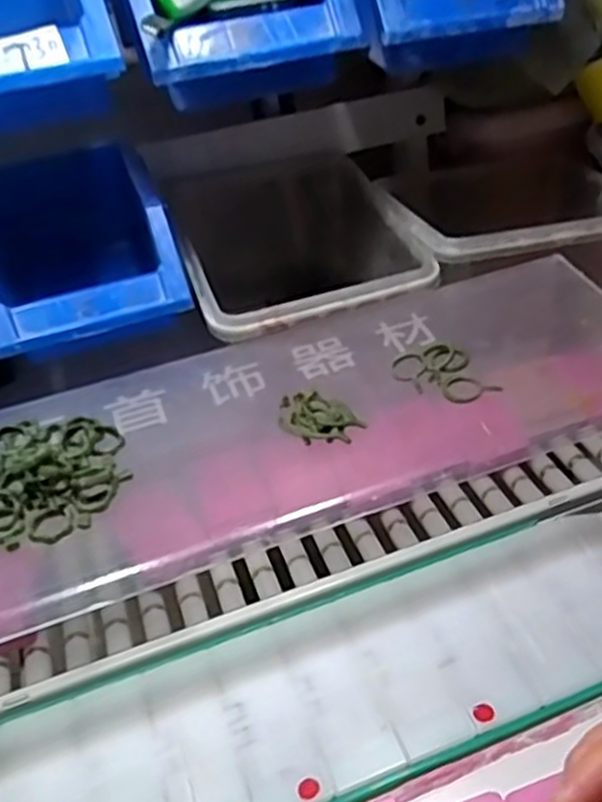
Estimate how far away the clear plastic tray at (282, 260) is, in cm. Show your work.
Endpoints: (202, 318), (431, 253)
Physical size ≈ 18.7 cm
Apparent size = sqrt((431 - 202)^2 + (318 - 253)^2) = 238 px
Focal length ≈ 760 px
Depth = focal length * physical size / apparent size = 760 * 18.7 / 238 = 59.7 cm
